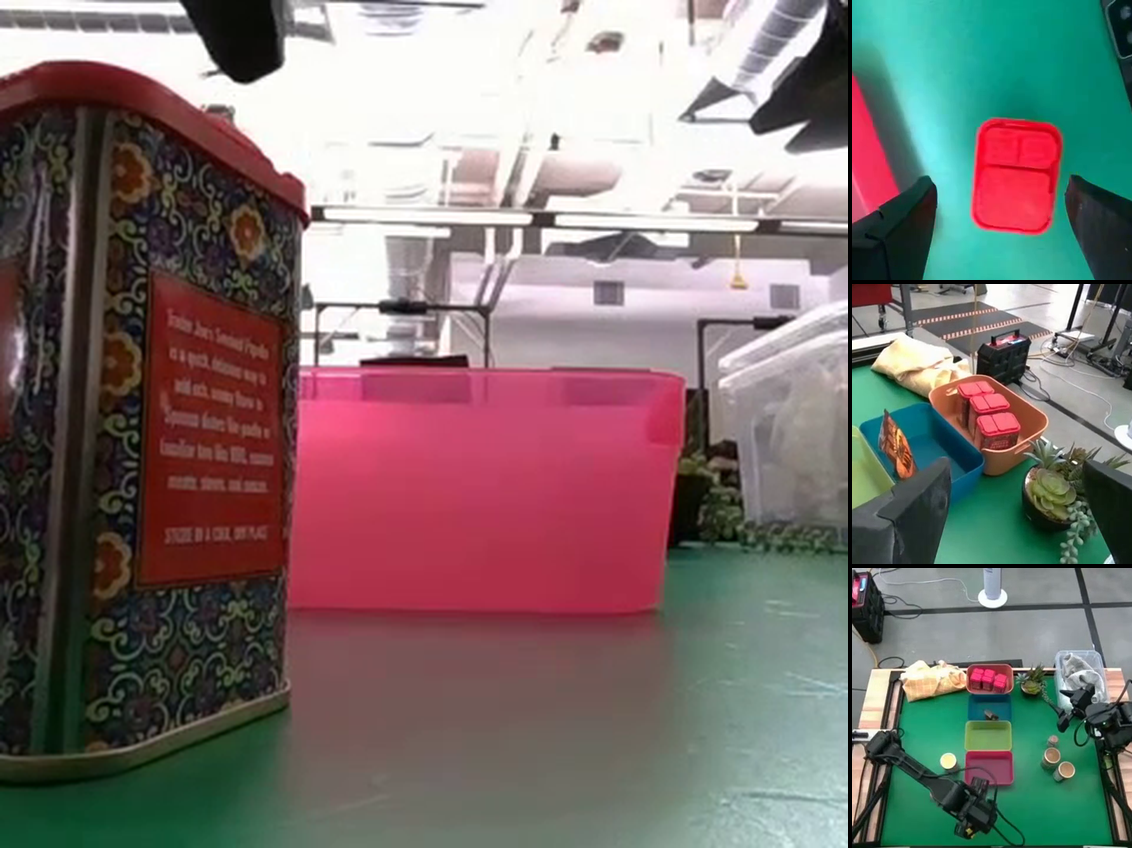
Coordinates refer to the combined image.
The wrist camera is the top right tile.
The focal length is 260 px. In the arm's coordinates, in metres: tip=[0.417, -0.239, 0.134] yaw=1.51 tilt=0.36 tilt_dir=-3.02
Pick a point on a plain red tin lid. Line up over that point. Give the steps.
Plain red tin lid: at (1016, 174)
Going straight down, the gripper lands at: (999, 179)
Offset right in the image ≈ 0.010 m
Offset up in the image ≈ 0.003 m
Image right, in the arm's axes = (cos(yaw), sin(yaw)) = (cos(1.51), sin(1.51)) = (0.061, 0.998)
Image up, in the arm's axes = (-sin(yaw), cos(yaw)) = (-0.998, 0.061)
Move = offset right × image right + offset up × image up = 0.010 × (0.061, 0.998) + 0.003 × (-0.998, 0.061) = (-0.002, 0.010) m
New position = tip + move = (0.417, -0.239) + (-0.002, 0.010) = (0.415, -0.229) m
Distance to move = √((-0.002)² + 0.010²) = 0.010 m
Lined up to begin with (within 0.02 m)? 0.010 < 0.02, so yes
